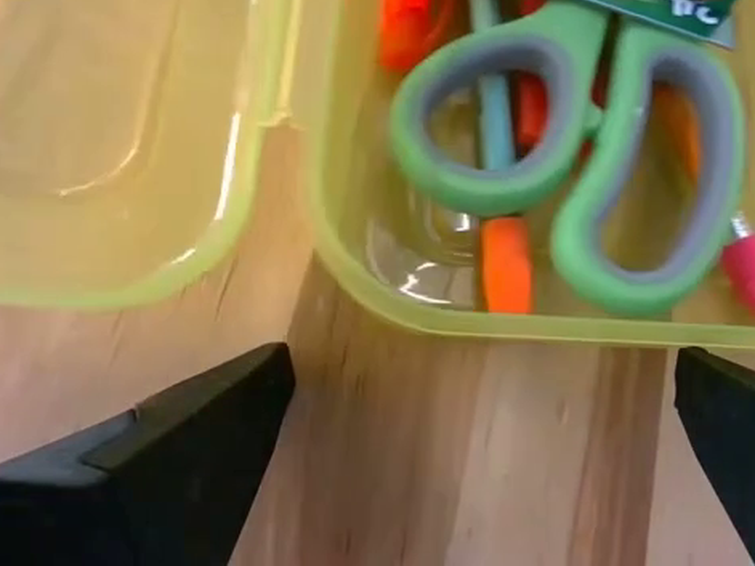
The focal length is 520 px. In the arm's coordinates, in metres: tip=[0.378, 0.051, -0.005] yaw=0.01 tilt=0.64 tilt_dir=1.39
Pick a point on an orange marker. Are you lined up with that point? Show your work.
Orange marker: at (505, 254)
Going straight down, the gripper lands at: (482, 377)
Gap right in the image ≈ 0.001 m
Gap up in the image ≈ 0.024 m
Image right, in the arm's axes = (cos(yaw), sin(yaw)) = (cos(0.01), sin(0.01)) = (1.000, 0.010)
Image up, in the arm's axes = (-sin(yaw), cos(yaw)) = (-0.010, 1.000)
Move = gap right * image right + gap up * image up = 0.001 * (1.000, 0.010) + 0.024 * (-0.010, 1.000) = (0.001, 0.024) m
New position = tip + move = (0.378, 0.051) + (0.001, 0.024) = (0.379, 0.075) m
Distance to move = sqrt(0.001^2 + 0.024^2) = 0.024 m
Lined up (within 0.02 m)? 0.024 >= 0.02, so no
